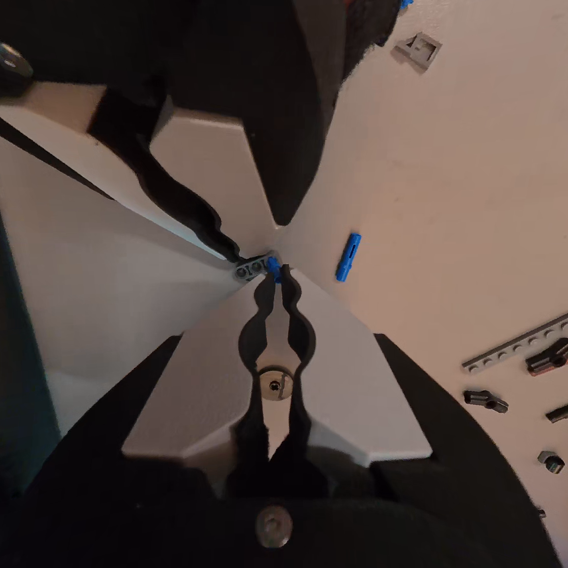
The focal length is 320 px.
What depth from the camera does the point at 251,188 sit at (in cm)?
7.6

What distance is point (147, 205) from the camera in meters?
0.102

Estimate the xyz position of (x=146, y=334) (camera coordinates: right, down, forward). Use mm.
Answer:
(-79, 30, 182)

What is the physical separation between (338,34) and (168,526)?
7.6 centimetres

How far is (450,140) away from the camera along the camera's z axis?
141 millimetres

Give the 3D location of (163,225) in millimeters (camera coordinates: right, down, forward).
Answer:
(-43, -20, 114)

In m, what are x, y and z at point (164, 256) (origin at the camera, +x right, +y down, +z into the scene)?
(-0.061, -0.013, 0.164)

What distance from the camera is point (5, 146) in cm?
14.5

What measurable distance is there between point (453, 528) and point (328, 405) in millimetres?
30

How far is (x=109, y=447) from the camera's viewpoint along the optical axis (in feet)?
0.201

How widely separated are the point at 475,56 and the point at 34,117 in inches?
5.85

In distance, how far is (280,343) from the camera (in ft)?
0.597

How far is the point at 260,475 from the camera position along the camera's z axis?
0.133 metres

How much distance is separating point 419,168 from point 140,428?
0.145m

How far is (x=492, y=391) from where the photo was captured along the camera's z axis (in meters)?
0.191

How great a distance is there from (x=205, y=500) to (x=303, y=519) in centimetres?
1.6

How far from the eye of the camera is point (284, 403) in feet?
0.653
